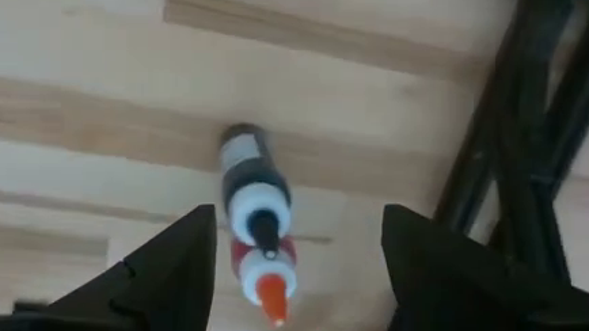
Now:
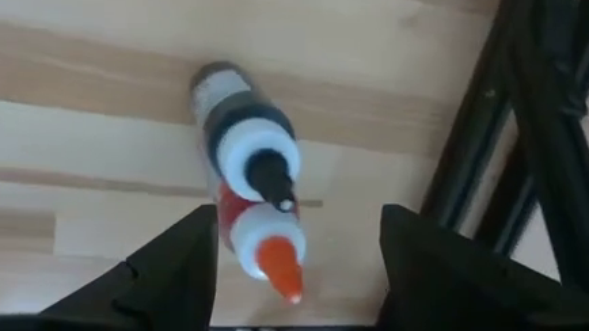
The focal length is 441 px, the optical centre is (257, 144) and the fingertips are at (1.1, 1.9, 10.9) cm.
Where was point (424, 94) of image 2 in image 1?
[420, 150]
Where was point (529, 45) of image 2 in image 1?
[508, 118]
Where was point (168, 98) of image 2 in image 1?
[202, 151]
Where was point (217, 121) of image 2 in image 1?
[232, 181]
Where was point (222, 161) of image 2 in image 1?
[232, 213]
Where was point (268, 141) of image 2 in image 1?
[266, 203]
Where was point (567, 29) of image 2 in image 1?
[542, 104]
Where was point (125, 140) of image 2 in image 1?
[166, 183]
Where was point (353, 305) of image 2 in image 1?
[360, 330]
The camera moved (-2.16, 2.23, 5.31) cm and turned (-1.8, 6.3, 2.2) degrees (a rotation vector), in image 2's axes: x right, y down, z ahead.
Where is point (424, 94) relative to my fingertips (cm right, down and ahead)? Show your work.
In image 1: (420, 150)
Lens distortion: small
Without the rotation = (420, 150) rotated by (1.8, -6.3, -2.2) degrees = (367, 131)
Shift in x = 367 - 424 = -57 px
Pixels from centre = 367 - 257 = 110 px
Depth = (focal length * move right - pixels from centre * move ahead) / shift = (441 * (-2.16) - 110 * 5.31) / (-57) = (-952.56 - 584.1) / (-57) = -1536.66 / (-57) = 27.0 cm
Right of the camera = (x - centre x) * depth / focal length = (424 - 257) * 27.0 / 441 = 10.2 cm
Down from the camera = (y - centre y) * depth / focal length = (94 - 144) * 27.0 / 441 = -3.1 cm
Offset = (right, down, depth) - fingertips = (10.2, -3.1, 27.0) - (1.1, 1.9, 10.9) = (9.1, -5.0, 16.1) cm
Would the fingertips close on that exact spot? no
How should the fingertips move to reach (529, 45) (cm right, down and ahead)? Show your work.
In image 1: (508, 118)
Lens distortion: small
Without the rotation = (508, 118) rotated by (1.8, -6.3, -2.2) degrees = (447, 98)
Shift in x = 447 - 529 = -82 px
Pixels from centre = 447 - 257 = 190 px
Depth = (focal length * move right - pixels from centre * move ahead) / shift = (441 * (-2.16) - 190 * 5.31) / (-82) = (-952.56 - 1008.9) / (-82) = -1961.46 / (-82) = 23.9 cm
Right of the camera ~ 14.9 cm
Down from the camera ~ -5.4 cm
Offset = (right, down, depth) - fingertips = (14.9, -5.4, 23.9) - (1.1, 1.9, 10.9) = (13.8, -7.3, 13.0) cm
Would the fingertips close on that exact spot? no
